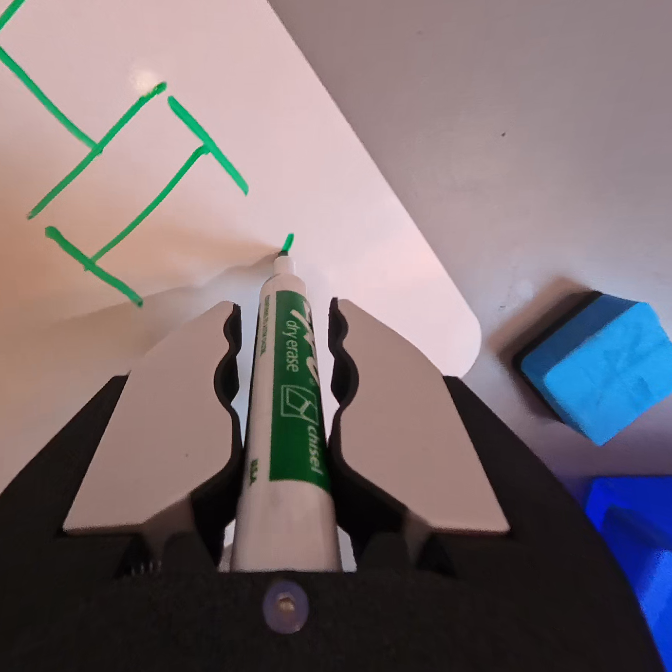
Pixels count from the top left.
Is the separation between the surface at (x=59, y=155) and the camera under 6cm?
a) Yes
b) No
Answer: b
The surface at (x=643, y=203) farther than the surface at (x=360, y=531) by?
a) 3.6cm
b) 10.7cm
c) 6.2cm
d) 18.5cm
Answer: b
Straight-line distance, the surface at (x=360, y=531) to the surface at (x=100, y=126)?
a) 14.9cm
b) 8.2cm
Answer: a
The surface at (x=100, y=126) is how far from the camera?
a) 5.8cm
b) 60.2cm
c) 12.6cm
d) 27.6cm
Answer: c
